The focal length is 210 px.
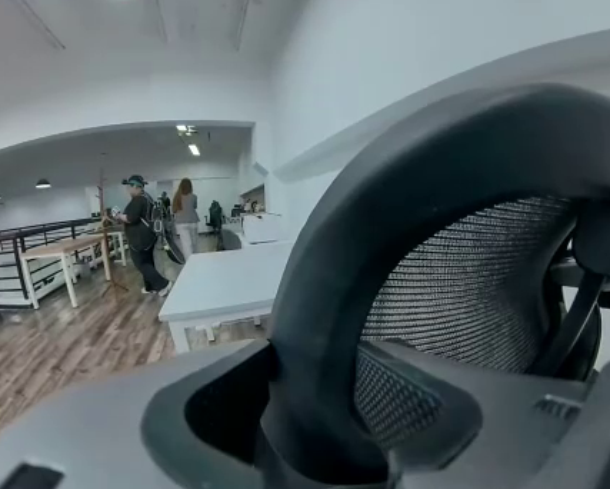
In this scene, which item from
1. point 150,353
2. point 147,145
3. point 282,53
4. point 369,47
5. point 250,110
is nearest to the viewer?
point 369,47

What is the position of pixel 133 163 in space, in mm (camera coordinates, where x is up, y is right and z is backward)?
(1864, -3997, -4105)

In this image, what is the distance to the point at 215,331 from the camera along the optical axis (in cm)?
184.6

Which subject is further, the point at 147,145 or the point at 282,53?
the point at 147,145

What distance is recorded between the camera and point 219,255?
154.2cm

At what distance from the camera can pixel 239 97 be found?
2.289 m

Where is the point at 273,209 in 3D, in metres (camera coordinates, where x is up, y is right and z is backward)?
(0.430, -0.387, -2.610)

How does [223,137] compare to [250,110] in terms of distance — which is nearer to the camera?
[250,110]

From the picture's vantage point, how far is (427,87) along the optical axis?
0.528m

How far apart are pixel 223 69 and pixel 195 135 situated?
2.836 m

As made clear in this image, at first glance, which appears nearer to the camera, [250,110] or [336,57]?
[336,57]

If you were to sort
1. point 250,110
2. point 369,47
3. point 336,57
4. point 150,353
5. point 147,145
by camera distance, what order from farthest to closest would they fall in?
point 147,145
point 250,110
point 150,353
point 336,57
point 369,47

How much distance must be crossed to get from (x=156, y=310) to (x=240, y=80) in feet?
9.707

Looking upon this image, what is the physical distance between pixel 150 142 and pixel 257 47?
361.6 centimetres

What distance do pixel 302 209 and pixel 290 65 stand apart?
4.604ft

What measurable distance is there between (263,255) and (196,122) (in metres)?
1.969

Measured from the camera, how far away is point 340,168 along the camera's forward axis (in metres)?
1.378

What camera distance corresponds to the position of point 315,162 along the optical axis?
172.8 centimetres

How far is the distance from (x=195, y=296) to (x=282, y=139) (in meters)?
1.773

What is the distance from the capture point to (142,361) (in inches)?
53.98

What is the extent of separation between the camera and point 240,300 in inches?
31.86

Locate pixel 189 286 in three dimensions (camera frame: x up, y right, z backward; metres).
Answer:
(-0.199, -0.545, -0.942)

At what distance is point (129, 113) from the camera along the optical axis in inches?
73.61
